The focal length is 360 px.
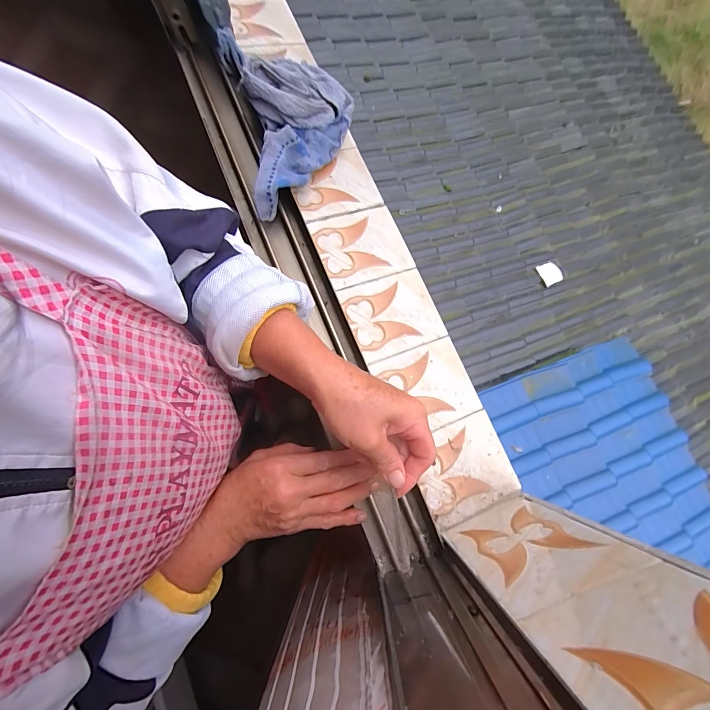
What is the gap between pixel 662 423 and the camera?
2.21m

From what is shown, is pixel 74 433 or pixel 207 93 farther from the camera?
pixel 207 93

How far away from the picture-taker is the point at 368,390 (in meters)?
0.27

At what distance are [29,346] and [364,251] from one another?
0.36m

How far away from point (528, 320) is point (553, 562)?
237.2 centimetres

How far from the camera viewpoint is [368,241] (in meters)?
0.47

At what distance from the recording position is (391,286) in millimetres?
462

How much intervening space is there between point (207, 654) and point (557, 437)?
1.96 metres

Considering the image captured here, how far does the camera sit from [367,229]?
478mm

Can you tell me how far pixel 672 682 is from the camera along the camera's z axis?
142 mm

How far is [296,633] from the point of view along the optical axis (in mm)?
449

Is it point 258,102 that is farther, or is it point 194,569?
point 258,102

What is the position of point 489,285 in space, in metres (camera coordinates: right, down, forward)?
(0.904, -0.465, 2.419)

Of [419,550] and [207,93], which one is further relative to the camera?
[207,93]

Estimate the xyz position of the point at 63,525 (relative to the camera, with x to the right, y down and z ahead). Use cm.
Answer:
(-17.0, 9.9, 20.9)

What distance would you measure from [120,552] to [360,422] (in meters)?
0.17

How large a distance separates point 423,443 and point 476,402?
0.18 metres

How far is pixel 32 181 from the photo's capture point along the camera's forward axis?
0.599ft

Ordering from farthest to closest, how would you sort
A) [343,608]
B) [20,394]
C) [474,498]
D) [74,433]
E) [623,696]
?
[343,608] → [474,498] → [74,433] → [20,394] → [623,696]

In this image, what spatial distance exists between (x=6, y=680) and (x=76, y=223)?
248 mm

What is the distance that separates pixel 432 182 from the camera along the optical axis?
100.04 inches

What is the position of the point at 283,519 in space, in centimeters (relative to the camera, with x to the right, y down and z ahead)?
(-6.4, 14.8, 32.3)

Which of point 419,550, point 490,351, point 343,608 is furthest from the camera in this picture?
point 490,351
